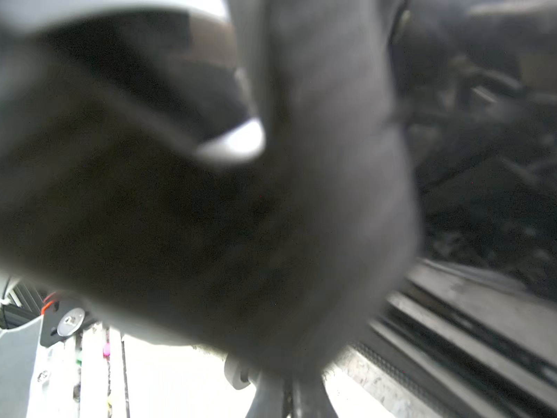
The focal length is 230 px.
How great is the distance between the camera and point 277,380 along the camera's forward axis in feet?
0.23

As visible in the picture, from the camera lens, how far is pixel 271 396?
0.06 meters

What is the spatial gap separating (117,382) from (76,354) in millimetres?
65

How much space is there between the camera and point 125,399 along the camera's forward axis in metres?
0.23

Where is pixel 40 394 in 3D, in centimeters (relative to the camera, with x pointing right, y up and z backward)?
(-24.2, -17.6, -24.2)

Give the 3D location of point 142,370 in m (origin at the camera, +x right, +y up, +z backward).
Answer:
(-0.140, -0.155, -0.243)

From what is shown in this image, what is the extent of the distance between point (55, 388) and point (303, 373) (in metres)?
0.32

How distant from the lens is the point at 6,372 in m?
0.26

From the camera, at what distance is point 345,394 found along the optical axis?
20.2cm

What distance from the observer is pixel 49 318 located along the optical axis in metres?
0.28

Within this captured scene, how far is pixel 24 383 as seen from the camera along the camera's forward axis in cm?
25.1

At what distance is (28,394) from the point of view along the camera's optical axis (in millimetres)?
244

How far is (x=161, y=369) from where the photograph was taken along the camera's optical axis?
0.24 m

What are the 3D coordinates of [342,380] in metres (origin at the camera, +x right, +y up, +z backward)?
(0.057, -0.142, -0.208)
